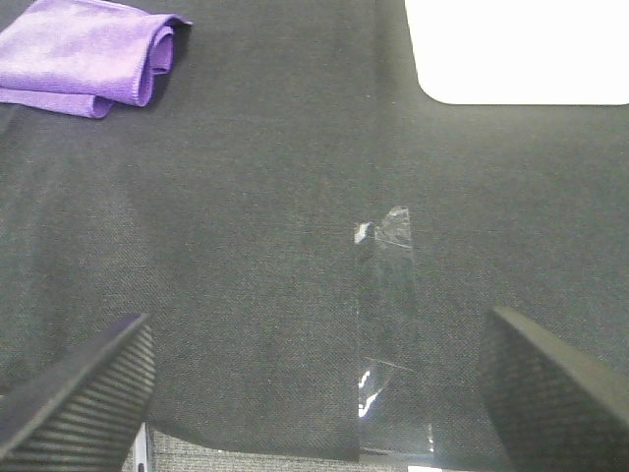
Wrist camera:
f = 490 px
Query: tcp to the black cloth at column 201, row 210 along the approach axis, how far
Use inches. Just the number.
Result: 10.5
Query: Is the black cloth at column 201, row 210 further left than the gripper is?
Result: yes
